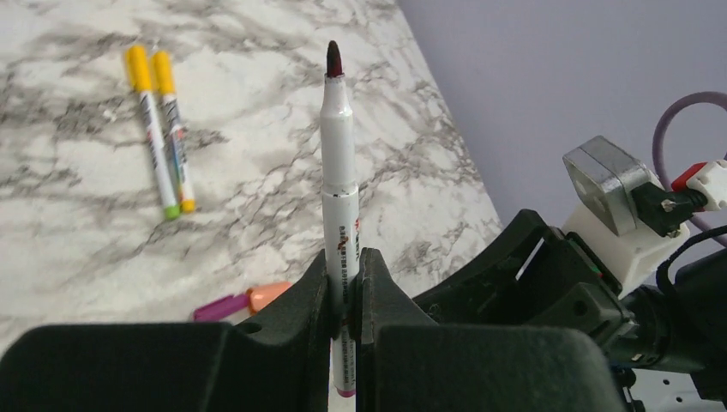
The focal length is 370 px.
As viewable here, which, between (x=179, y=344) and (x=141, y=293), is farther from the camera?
(x=141, y=293)

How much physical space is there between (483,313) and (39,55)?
351 millimetres

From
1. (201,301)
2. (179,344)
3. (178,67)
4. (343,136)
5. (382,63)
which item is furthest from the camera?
(382,63)

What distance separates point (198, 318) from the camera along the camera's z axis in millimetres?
250

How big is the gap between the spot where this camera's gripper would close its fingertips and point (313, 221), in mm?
230

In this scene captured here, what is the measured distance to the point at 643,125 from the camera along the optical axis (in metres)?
0.62

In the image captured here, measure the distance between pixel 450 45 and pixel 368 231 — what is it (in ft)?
1.78

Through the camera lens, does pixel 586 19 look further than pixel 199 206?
Yes

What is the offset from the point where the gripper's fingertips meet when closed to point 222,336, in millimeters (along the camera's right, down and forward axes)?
(-6, -7, -115)

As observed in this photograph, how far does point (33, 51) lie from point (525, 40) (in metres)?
0.73

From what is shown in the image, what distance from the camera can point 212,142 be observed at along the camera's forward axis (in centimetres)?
32.1

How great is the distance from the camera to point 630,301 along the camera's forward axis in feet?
0.75

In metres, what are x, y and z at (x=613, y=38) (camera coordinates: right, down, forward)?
(0.417, -0.292, 0.622)

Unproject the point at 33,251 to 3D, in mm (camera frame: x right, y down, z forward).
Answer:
(-188, 23, 207)

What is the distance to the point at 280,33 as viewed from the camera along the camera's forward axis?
453 mm

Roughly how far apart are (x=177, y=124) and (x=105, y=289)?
0.14 m

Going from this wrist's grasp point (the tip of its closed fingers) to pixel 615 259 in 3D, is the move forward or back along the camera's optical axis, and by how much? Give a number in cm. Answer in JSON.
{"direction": "forward", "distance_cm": 5.0}

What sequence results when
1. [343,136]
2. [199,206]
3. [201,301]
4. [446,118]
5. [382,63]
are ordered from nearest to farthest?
1. [343,136]
2. [201,301]
3. [199,206]
4. [382,63]
5. [446,118]

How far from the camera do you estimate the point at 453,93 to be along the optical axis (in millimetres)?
800

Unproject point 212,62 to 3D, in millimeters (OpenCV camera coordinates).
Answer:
(-149, -143, 355)

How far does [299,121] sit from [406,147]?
211mm

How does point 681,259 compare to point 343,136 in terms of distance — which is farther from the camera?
point 681,259

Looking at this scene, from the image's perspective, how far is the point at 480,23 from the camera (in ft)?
2.44

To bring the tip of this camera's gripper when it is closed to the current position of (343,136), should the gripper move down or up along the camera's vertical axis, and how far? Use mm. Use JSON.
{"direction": "up", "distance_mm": 36}

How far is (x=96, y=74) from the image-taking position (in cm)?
27.0

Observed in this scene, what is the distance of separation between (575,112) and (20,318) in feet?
2.56

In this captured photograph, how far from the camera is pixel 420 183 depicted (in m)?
0.57
